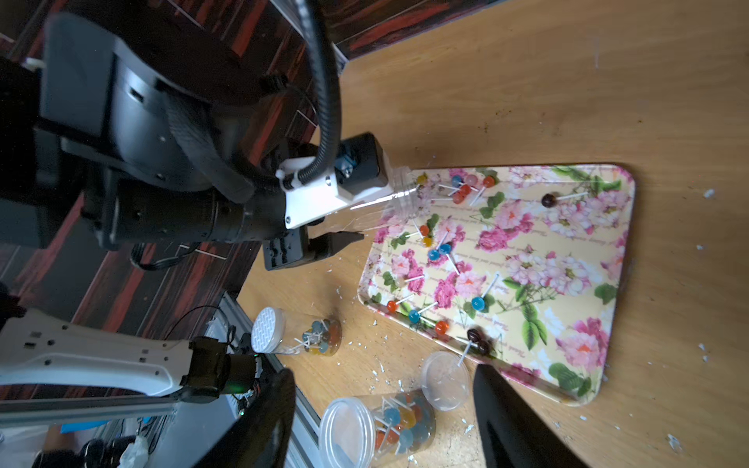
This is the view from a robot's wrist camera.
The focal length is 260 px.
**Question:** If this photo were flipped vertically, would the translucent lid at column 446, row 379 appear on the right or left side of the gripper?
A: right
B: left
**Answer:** A

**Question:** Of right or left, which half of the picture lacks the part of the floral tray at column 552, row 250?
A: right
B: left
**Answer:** B

